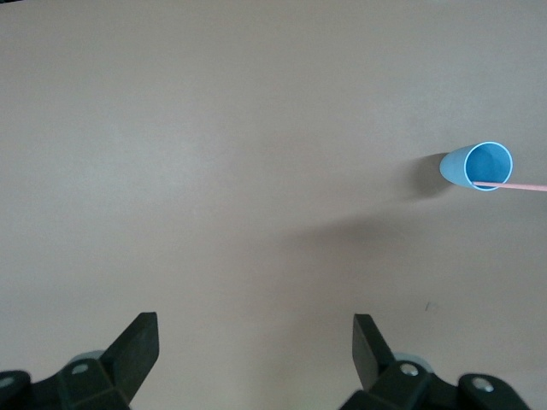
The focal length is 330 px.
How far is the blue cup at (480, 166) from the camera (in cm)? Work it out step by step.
Physical span: about 11.4 cm
Edge pixels: (440, 166), (512, 166)
Span in the image = 512 - 440 = 72 px
Distance from the camera = focal length * physical span / span in the image = 330 * 11.4 / 72 = 52.2 cm
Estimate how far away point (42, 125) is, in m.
0.599
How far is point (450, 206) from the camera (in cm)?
62.9
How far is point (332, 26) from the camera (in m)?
0.589
